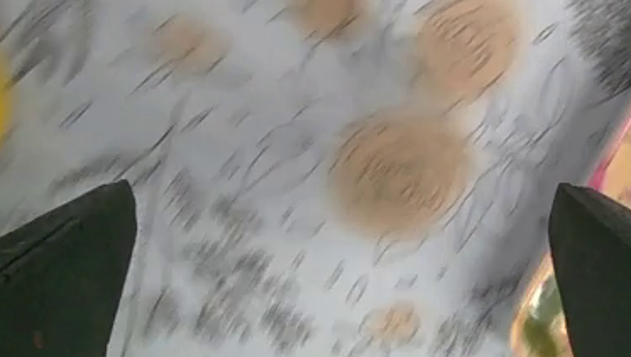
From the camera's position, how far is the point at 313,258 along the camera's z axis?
21.6 cm

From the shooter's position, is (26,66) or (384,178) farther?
(384,178)

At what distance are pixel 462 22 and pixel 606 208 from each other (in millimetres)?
79

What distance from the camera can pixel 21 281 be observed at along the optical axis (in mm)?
102

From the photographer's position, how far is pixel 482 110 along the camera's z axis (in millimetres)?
198

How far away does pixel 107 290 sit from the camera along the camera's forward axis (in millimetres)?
136

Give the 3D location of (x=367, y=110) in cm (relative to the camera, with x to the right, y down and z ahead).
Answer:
(1.4, -1.8, 19.5)

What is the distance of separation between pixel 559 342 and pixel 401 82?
9.9 cm

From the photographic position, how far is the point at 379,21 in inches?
7.21

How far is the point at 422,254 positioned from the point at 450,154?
3.4 centimetres

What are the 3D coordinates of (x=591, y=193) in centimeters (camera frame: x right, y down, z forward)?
(5.1, 0.3, 13.2)

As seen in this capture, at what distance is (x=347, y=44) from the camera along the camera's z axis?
18.6cm

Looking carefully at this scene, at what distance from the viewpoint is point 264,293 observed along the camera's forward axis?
22.1cm

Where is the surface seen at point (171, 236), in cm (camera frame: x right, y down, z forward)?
(-4.0, 1.6, 20.9)

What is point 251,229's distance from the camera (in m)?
0.210

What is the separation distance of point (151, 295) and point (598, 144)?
0.137 meters

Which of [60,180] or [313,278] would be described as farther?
[313,278]

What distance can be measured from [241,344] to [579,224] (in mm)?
128

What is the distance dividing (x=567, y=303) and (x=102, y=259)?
0.286 ft

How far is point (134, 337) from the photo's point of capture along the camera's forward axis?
0.737 ft
